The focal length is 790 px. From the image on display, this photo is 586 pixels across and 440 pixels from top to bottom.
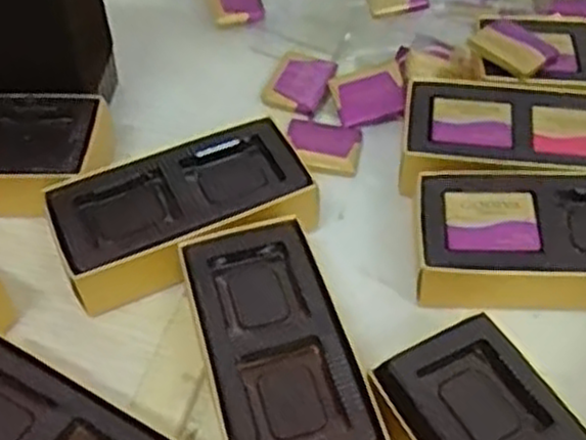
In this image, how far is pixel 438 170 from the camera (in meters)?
0.36

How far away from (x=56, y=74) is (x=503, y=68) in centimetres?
22.7

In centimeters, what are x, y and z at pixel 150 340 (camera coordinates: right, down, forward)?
(-6.2, 5.3, 34.9)

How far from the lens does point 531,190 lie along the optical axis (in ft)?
1.15

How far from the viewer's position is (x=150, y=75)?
0.47m

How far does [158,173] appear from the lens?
37.1 cm

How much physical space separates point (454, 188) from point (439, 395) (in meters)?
0.10

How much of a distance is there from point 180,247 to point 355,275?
8.2 cm

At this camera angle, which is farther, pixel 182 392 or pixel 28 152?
pixel 28 152

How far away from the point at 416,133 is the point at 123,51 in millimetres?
195

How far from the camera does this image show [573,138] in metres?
0.38

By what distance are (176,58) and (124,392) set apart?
0.21 m

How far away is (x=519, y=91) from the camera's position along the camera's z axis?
39.6 cm

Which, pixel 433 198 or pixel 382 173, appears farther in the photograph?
pixel 382 173

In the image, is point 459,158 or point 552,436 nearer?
point 552,436

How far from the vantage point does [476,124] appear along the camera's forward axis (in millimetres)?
385

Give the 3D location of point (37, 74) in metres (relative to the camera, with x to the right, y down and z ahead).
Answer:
(-0.128, -0.073, 0.399)

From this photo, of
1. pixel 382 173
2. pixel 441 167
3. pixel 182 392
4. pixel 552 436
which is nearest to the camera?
pixel 552 436

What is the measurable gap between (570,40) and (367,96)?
0.378 ft

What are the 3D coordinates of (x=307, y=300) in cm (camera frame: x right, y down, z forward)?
(0.6, 3.2, 31.8)

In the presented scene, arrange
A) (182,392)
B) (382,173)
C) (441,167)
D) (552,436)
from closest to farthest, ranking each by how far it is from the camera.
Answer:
1. (552,436)
2. (182,392)
3. (441,167)
4. (382,173)

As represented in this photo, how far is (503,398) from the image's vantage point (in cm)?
29.0

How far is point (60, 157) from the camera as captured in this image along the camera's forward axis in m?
0.38
